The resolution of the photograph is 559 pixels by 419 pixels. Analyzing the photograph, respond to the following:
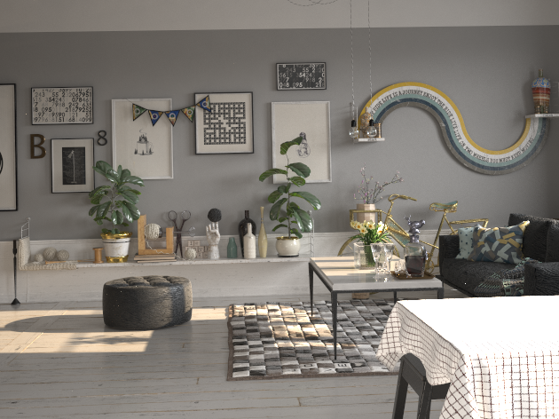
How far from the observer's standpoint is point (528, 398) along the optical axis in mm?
2103

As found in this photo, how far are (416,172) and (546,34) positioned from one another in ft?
6.32

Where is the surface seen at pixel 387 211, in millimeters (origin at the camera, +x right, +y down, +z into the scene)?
(1070, 18, 7845)

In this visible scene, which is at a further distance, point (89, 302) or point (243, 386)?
point (89, 302)

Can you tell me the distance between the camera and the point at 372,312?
6737mm

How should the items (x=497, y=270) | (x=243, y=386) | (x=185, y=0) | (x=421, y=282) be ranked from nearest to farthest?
(x=243, y=386) → (x=421, y=282) → (x=497, y=270) → (x=185, y=0)

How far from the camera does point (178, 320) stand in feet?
20.8

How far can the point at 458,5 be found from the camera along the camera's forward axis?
7772 mm

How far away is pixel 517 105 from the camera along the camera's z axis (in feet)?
25.8

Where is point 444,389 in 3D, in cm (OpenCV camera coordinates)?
(64, 69, 312)

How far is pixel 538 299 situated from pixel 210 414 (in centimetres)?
198

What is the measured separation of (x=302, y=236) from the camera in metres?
7.50

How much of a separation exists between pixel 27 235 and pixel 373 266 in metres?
3.67

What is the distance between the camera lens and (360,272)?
5575 mm

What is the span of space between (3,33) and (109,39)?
103cm

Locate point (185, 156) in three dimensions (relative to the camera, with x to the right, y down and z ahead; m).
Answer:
(-0.93, -0.52, 7.68)

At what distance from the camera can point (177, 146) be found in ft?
25.2

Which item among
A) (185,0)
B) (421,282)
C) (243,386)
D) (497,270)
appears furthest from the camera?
(185,0)

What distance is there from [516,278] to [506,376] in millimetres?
3766

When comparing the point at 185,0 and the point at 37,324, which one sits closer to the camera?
the point at 37,324

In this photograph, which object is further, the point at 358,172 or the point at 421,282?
the point at 358,172

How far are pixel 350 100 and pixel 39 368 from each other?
4.04 meters

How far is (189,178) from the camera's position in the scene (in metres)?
7.70
